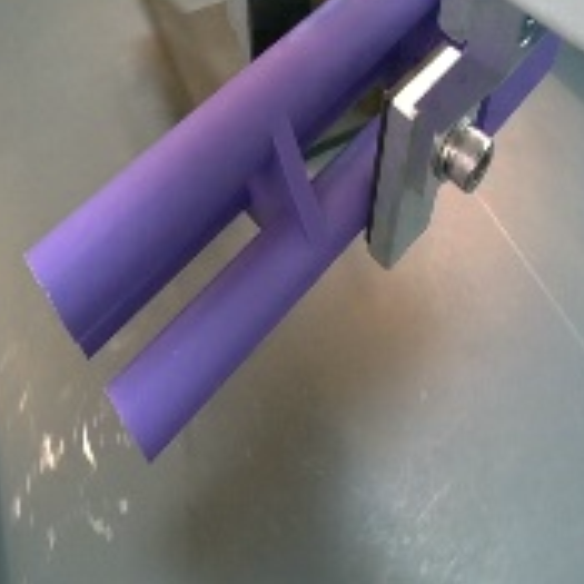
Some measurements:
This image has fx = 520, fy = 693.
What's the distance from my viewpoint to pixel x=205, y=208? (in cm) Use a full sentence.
From the lens, pixel x=205, y=208 is about 10.6 centimetres away.
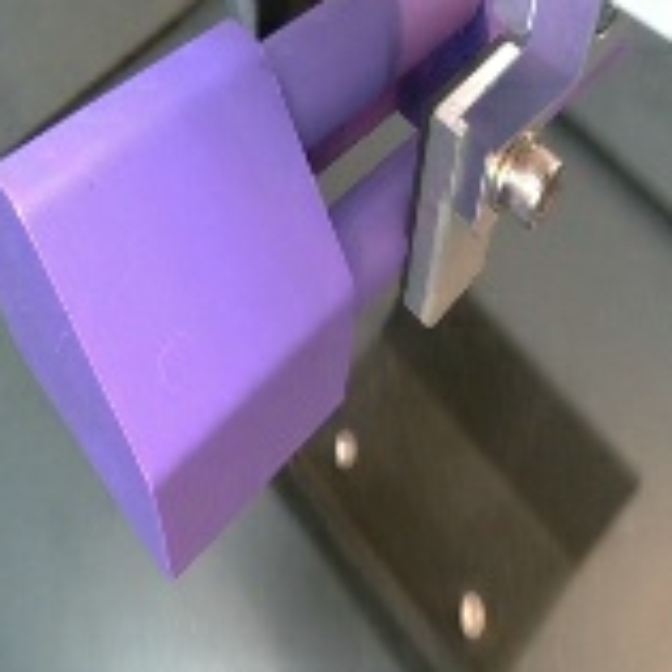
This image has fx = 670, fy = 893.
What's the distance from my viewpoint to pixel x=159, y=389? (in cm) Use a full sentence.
From the lens, pixel x=159, y=389 is about 9.9 centimetres away.
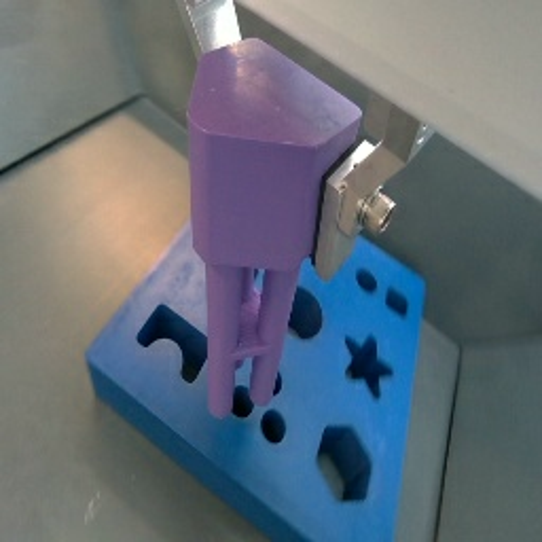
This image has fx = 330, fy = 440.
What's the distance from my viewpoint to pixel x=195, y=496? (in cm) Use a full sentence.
From the lens, pixel x=195, y=496 is about 24.8 centimetres away.
